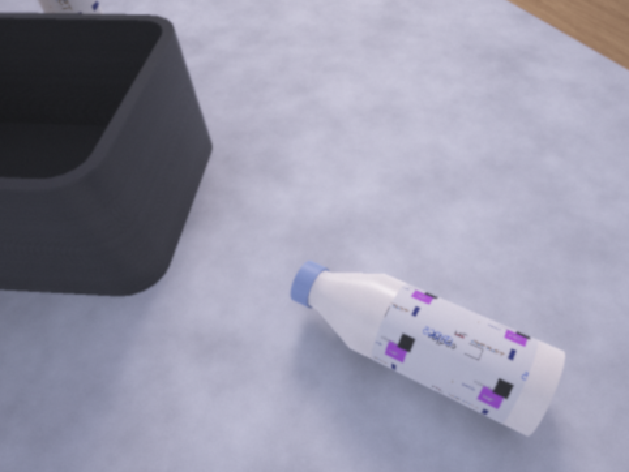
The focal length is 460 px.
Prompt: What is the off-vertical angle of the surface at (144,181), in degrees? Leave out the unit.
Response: 0

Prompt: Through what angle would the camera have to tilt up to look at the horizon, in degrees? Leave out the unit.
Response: 50

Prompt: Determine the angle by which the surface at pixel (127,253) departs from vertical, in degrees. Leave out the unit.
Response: 0

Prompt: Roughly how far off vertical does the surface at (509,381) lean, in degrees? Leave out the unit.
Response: 58

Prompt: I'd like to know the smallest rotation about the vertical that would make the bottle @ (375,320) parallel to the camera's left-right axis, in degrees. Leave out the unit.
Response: 32

